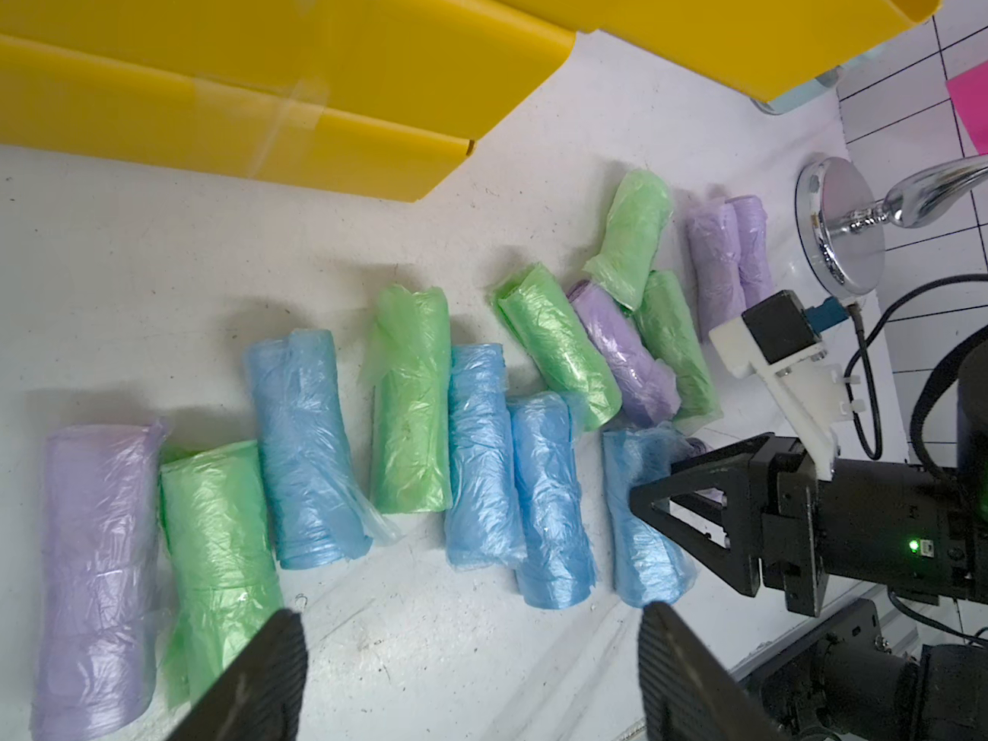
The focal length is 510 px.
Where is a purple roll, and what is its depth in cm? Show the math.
Position in the image: (645, 378)
Edge pixels: (595, 283), (664, 422)
Size in pixels = sqrt((664 - 595)^2 + (422 - 283)^2) = 155 px
Actual size: about 10.1 cm
Distance = focal length * actual size / size in pixels = 510 * 10.1 / 155 = 33.2 cm
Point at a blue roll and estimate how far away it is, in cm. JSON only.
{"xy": [483, 533], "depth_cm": 26.8}
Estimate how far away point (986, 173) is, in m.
0.451
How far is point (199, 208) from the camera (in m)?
0.246
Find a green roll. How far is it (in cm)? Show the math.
Position in the image: (528, 299)
Edge pixels: (512, 276), (612, 417)
Size in pixels = sqrt((612 - 512)^2 + (417 - 276)^2) = 173 px
Actual size: about 10.4 cm
Distance = focal length * actual size / size in pixels = 510 * 10.4 / 173 = 30.7 cm
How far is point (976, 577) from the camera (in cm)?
22.0
